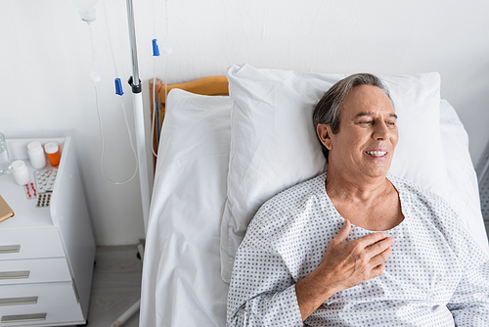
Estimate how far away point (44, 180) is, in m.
1.492
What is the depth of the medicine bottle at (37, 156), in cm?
150.8
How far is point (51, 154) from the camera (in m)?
1.532
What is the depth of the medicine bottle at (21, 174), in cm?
146.1
